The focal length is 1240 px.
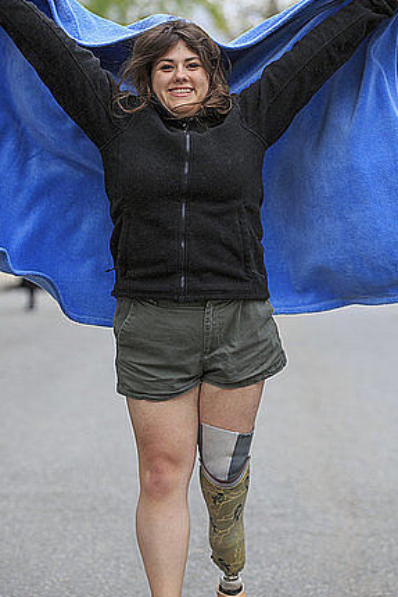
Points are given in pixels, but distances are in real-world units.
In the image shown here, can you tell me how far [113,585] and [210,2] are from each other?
32239 mm

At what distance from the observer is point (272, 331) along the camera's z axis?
11.9ft

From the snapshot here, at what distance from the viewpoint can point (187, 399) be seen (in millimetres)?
3513

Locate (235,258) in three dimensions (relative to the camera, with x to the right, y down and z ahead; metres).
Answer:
(0.10, -0.11, 3.49)

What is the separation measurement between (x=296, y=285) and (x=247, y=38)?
2.76 ft

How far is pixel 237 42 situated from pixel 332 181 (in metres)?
0.56

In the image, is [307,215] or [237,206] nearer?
[237,206]

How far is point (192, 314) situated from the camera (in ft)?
11.4

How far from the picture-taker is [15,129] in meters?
4.24

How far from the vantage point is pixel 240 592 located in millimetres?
3760

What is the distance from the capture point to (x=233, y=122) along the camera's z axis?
3.52 metres

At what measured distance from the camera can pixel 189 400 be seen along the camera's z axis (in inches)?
139

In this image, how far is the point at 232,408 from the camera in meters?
3.54

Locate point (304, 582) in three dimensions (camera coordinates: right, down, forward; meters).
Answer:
(0.40, 1.08, 4.72)

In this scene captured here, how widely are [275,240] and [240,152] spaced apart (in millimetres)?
754

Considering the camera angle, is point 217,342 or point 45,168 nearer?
point 217,342

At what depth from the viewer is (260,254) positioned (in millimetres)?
3578

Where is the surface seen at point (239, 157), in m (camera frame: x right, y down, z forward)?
(0.11, -0.40, 3.49)

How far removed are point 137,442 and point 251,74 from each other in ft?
4.50

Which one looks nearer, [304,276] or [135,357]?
[135,357]

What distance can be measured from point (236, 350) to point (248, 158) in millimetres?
545
